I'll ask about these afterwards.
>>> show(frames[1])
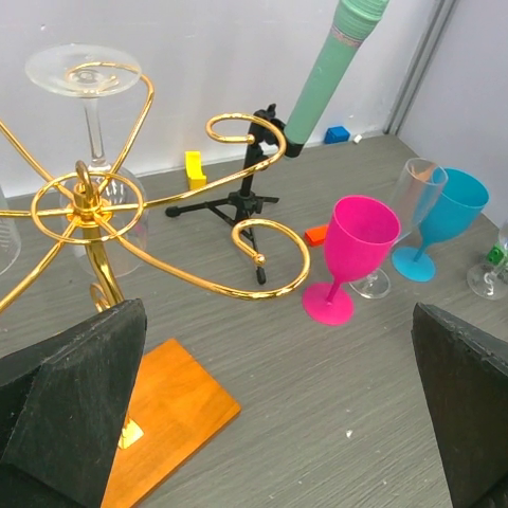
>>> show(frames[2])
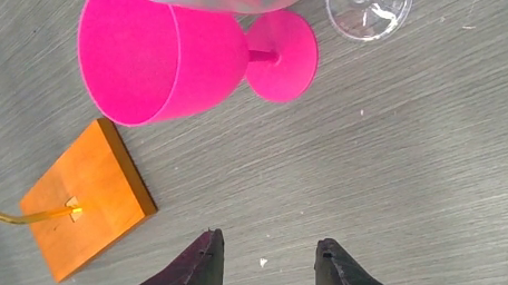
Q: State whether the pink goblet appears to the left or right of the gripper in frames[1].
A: right
